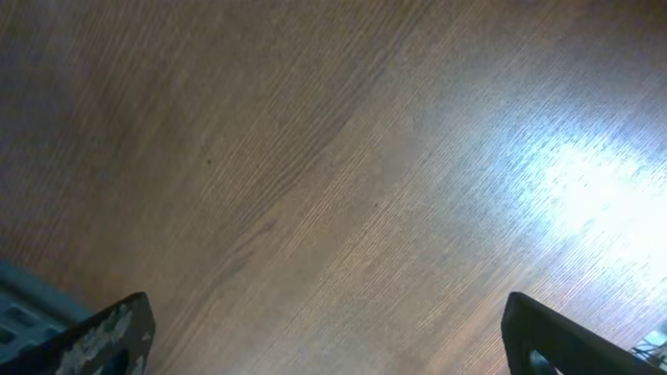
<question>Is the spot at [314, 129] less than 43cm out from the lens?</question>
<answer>yes</answer>
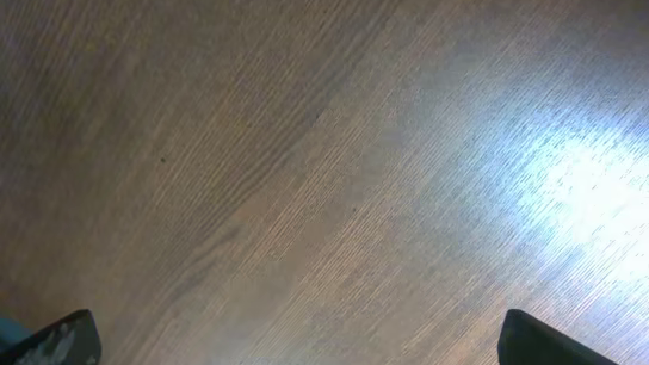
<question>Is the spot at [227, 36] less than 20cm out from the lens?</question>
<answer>no</answer>
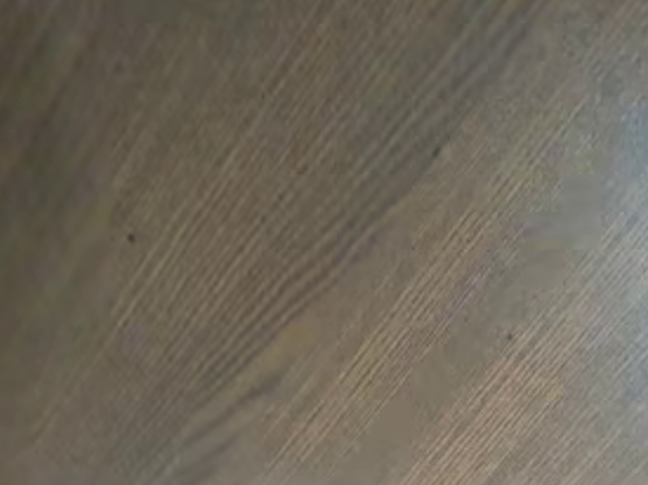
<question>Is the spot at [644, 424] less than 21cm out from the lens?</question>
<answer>no</answer>
